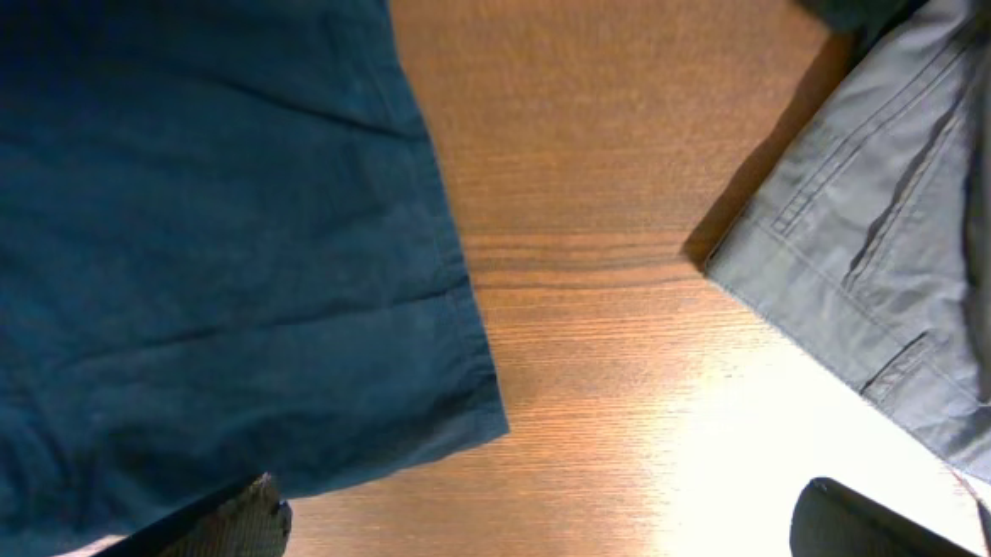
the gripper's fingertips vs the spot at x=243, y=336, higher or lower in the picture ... lower
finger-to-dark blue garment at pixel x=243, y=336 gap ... 256 mm
